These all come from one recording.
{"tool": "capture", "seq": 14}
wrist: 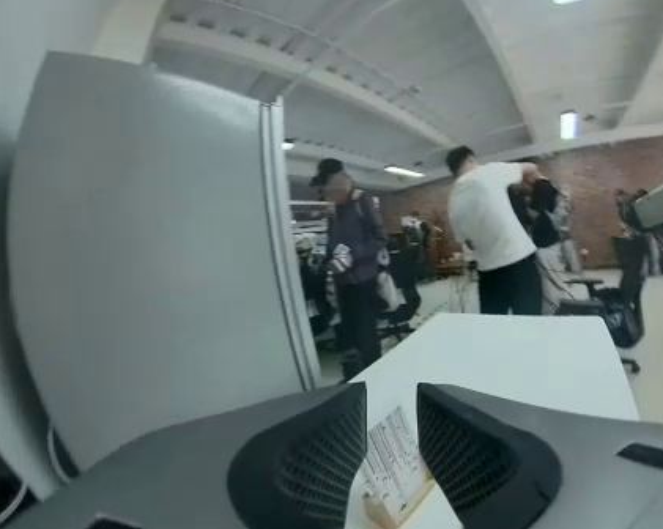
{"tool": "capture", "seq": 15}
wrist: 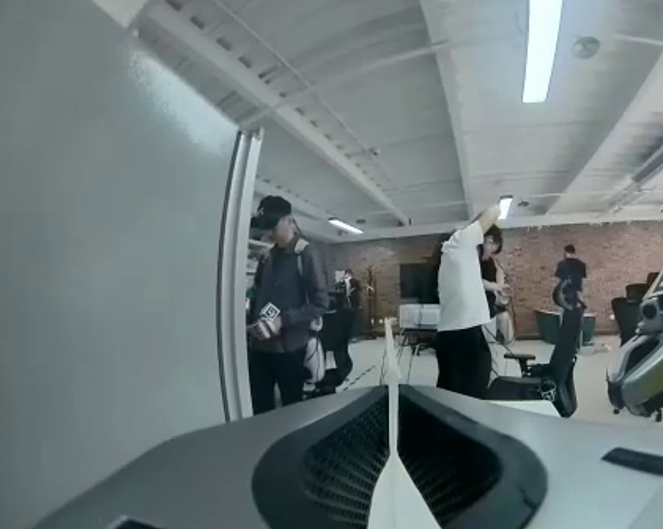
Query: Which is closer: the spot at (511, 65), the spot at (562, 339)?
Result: That would be the spot at (562, 339).
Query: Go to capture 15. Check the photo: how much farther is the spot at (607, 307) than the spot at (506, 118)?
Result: The spot at (607, 307) is 0.83 metres farther back.
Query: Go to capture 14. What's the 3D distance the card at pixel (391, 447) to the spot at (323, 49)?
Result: ~2.80 metres
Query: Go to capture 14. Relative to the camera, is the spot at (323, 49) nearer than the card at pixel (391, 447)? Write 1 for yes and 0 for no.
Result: 0
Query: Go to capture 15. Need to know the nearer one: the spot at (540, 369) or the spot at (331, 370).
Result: The closer one is the spot at (540, 369).
